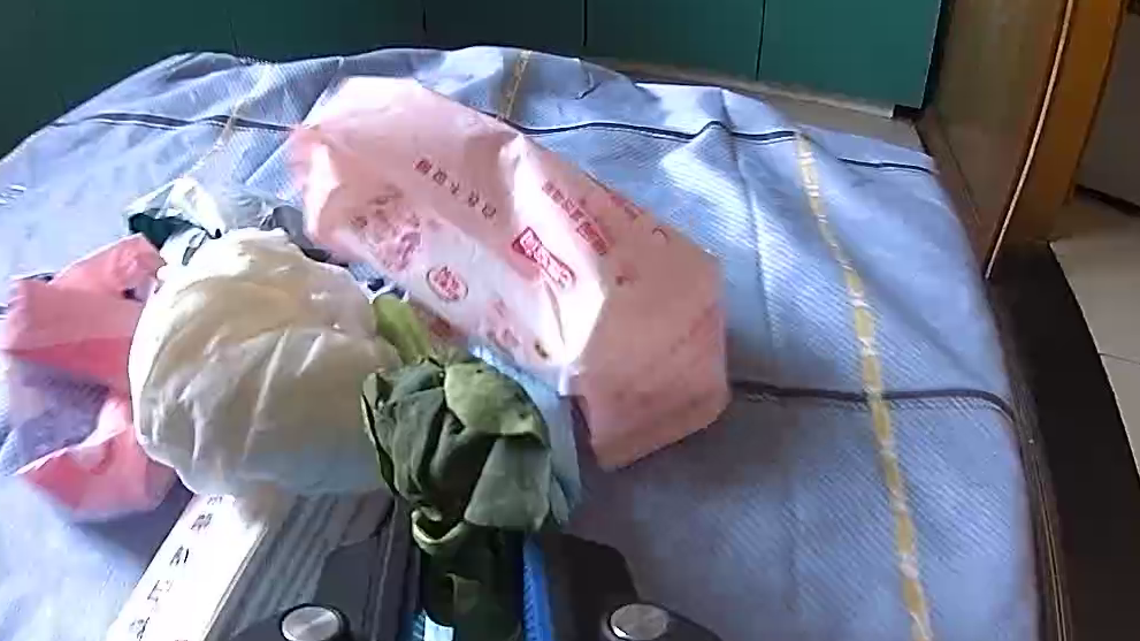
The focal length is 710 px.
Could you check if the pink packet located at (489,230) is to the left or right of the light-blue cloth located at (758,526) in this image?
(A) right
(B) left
B
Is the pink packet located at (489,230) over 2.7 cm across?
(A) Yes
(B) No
A
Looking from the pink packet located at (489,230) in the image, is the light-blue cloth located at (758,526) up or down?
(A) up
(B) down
B
